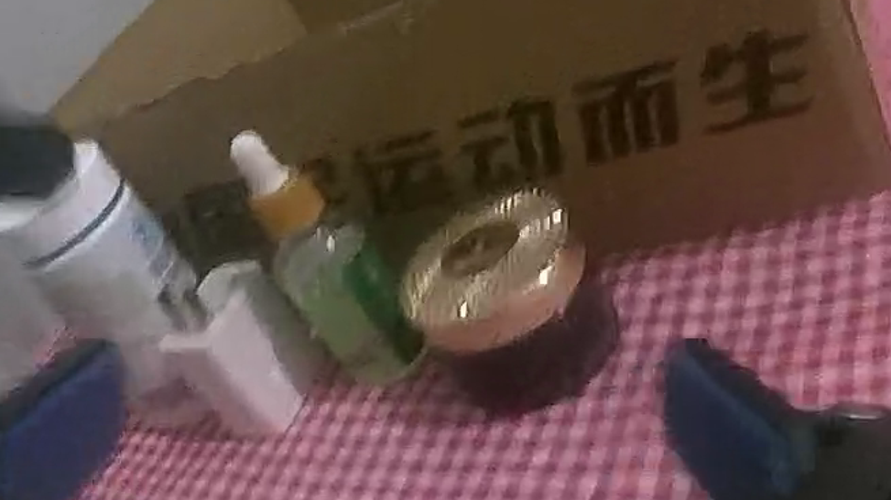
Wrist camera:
<question>Would the claim 'the white jar located at column 104, row 258 sits to the left of the gold-lidded jar located at column 513, row 288 from the camera's view' be accurate?</question>
<answer>Yes</answer>
<question>Which side of centre would the white jar located at column 104, row 258 appear on in a copy of this photo wrongly mirrored left-to-right twice, left or right?</question>
<answer>Left</answer>
